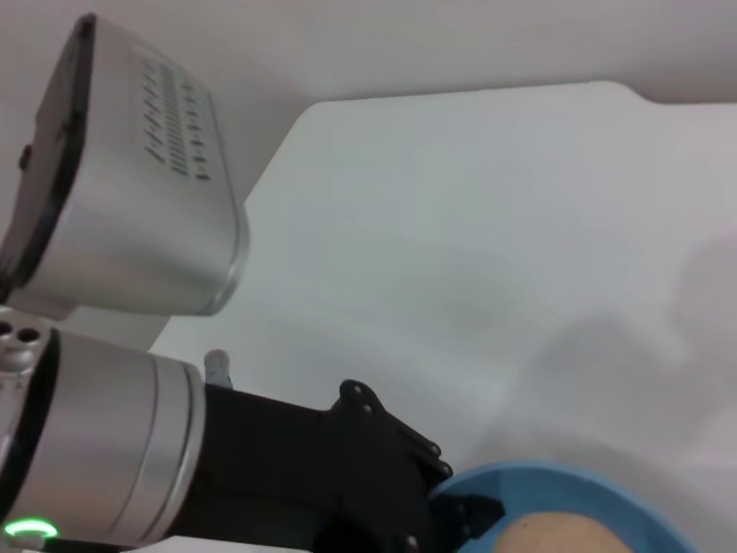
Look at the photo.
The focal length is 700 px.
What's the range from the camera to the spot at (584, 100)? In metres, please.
0.509m
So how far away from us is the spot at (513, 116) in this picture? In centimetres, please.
55.0cm
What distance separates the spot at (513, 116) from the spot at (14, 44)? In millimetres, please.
585mm
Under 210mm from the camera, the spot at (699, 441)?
no
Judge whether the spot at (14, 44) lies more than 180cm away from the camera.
no
